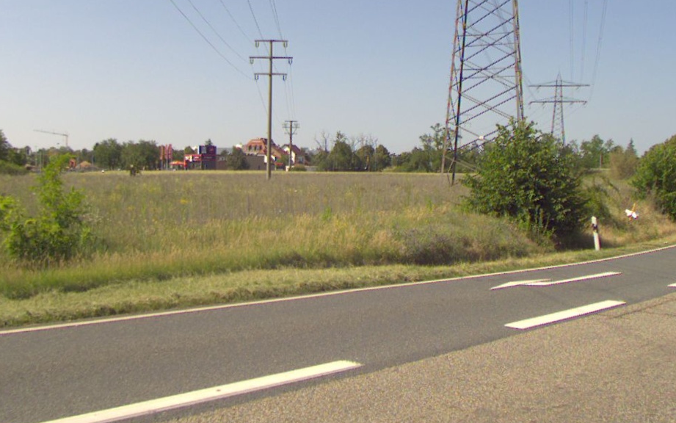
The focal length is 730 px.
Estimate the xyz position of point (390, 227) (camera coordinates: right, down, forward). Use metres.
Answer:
(1.27, 0.38, 18.50)

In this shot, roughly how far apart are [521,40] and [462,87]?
609 cm

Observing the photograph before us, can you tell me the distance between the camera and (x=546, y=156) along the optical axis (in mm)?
25041

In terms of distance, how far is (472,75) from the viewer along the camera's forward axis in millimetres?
64275

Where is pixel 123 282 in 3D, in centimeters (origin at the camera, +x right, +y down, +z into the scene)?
(-332, 106, 1108)

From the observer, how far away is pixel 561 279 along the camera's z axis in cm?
1354

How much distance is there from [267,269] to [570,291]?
5.03 meters

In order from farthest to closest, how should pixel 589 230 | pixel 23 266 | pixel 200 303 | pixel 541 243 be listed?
pixel 589 230
pixel 541 243
pixel 23 266
pixel 200 303

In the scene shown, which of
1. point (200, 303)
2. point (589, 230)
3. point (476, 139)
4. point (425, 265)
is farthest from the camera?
point (476, 139)

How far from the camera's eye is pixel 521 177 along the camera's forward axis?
965 inches

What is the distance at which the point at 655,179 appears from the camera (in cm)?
4583

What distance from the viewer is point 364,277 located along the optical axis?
12668 mm

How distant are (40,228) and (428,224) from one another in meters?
10.5

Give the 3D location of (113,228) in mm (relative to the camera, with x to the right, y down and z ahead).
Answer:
(-4747, 331, 15042)

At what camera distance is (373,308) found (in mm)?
9655

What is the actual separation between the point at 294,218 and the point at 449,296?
10355 millimetres

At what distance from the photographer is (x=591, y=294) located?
1153 centimetres

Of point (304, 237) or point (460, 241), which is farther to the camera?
point (460, 241)

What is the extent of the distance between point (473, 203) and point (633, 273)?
35.5ft

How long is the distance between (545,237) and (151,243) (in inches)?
552

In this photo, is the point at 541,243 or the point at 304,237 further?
the point at 541,243

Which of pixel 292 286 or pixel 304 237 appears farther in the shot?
pixel 304 237

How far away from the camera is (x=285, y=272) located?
12.9m
